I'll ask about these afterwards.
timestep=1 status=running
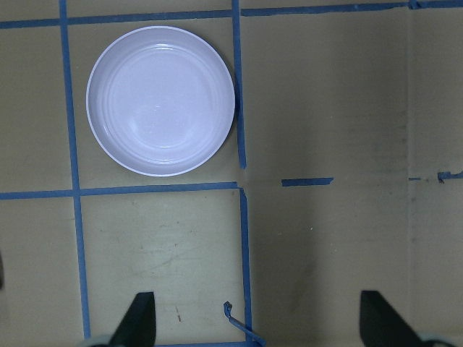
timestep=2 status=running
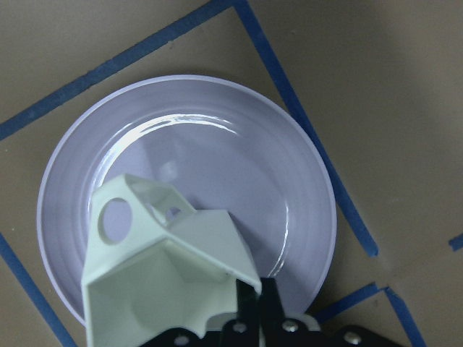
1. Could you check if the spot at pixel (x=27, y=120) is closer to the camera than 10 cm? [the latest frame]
No
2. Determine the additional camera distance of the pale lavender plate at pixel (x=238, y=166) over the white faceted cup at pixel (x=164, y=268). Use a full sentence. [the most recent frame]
Relative to the camera, the pale lavender plate at pixel (x=238, y=166) is deeper than the white faceted cup at pixel (x=164, y=268) by 5.1 cm.
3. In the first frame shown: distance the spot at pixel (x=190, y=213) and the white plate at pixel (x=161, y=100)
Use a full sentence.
The straight-line distance between the spot at pixel (x=190, y=213) and the white plate at pixel (x=161, y=100) is 16.5 cm.
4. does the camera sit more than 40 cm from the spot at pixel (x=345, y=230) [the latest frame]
No
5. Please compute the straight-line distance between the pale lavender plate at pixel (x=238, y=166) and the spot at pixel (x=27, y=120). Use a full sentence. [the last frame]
The actual distance between the pale lavender plate at pixel (x=238, y=166) and the spot at pixel (x=27, y=120) is close to 15.3 cm.
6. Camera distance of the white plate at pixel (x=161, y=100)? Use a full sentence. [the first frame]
In camera coordinates, the white plate at pixel (x=161, y=100) has a depth of 46.9 cm.
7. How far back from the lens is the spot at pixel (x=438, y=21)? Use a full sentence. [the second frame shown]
Relative to the camera, the spot at pixel (x=438, y=21) sits at a depth of 23.4 cm.
